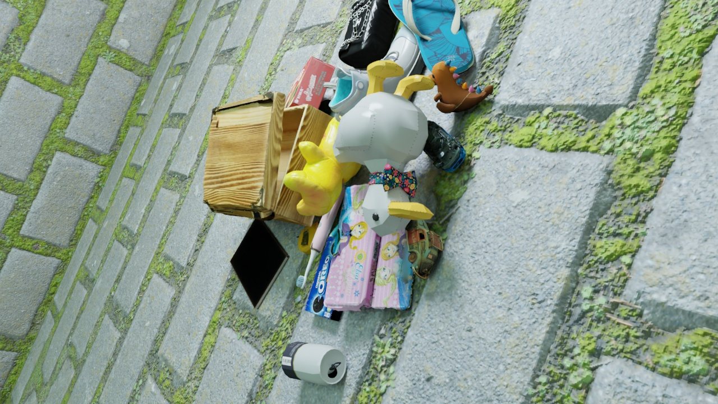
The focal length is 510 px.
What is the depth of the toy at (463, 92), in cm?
84.8
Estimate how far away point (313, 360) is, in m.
0.853
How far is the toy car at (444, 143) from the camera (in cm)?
85.9
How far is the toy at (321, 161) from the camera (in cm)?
96.5
